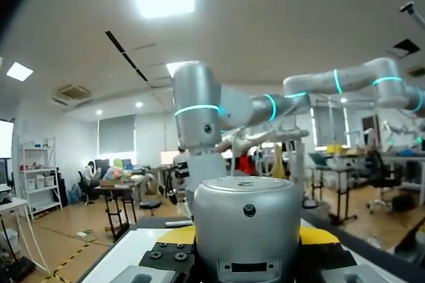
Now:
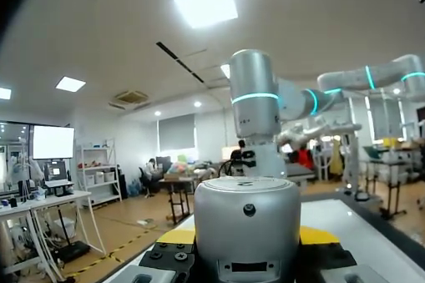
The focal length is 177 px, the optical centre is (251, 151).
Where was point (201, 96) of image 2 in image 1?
[143, 96]
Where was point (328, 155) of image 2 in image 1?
[270, 162]
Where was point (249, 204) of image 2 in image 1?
moved
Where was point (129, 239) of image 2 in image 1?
[71, 254]
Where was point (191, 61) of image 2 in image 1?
[137, 56]
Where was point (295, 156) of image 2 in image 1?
[237, 162]
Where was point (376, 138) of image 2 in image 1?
[319, 145]
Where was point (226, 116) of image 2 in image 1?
[167, 119]
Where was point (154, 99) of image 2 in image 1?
[97, 96]
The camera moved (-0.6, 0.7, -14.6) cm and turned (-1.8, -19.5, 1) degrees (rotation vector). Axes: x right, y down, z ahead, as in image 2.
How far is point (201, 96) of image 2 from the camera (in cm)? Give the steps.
Same point in image 1: (143, 96)
Lens distortion: too large to triangulate
Estimated depth ≈ 422.3 cm
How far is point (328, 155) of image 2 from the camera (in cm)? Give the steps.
Same point in image 1: (270, 162)
Lens distortion: too large to triangulate
Estimated depth ≈ 445.2 cm
